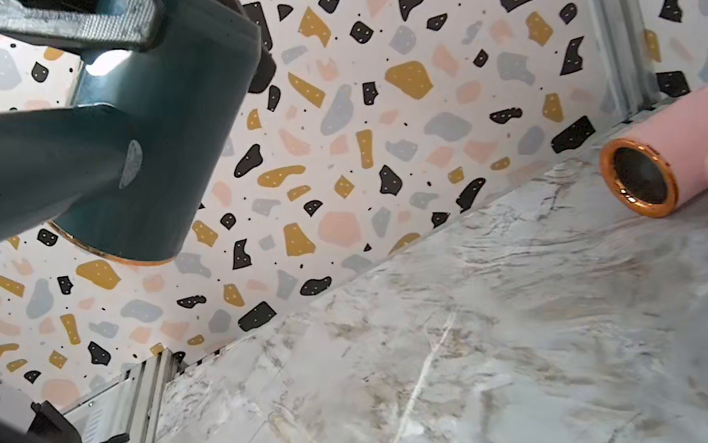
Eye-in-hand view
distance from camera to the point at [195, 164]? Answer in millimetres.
Its depth is about 200 mm.

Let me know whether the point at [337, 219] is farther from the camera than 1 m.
No

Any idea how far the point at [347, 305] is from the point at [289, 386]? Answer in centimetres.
roughly 12.4 cm

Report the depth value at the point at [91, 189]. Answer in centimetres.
It's 16.1 cm away.

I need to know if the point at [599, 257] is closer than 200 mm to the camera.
No

